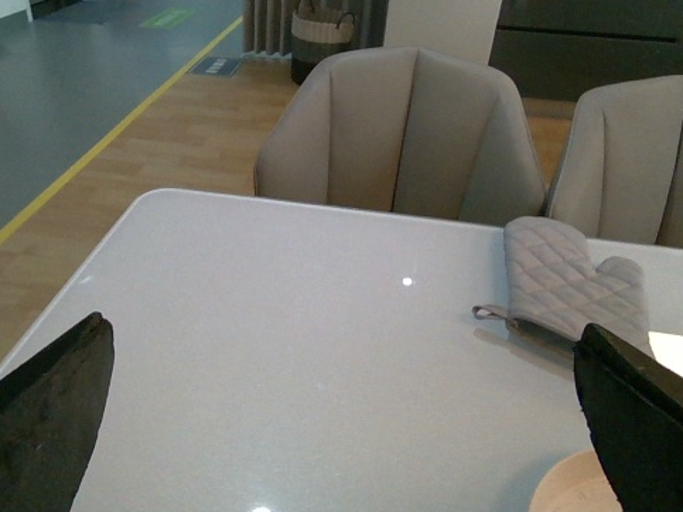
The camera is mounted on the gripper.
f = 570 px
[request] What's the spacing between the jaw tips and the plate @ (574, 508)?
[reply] I estimate 43.5 centimetres.
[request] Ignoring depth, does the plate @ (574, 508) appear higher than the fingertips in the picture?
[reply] No.
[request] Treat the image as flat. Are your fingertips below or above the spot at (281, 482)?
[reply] In the image, the fingertips are above the spot at (281, 482).
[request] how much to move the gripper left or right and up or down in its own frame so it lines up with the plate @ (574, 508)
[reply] Move the gripper 21.0 centimetres right and 33.6 centimetres down.
